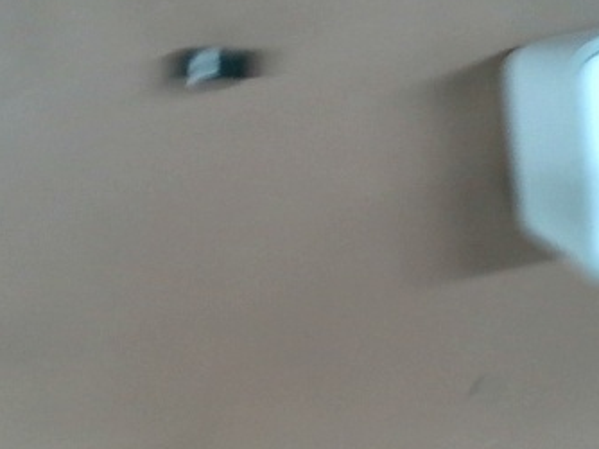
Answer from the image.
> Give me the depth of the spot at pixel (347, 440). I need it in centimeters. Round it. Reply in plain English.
Roughly 57 centimeters from the viewpoint.
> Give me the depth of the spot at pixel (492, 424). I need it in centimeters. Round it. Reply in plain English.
Roughly 58 centimeters from the viewpoint.
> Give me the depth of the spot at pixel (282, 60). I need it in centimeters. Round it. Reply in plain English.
Roughly 50 centimeters from the viewpoint.
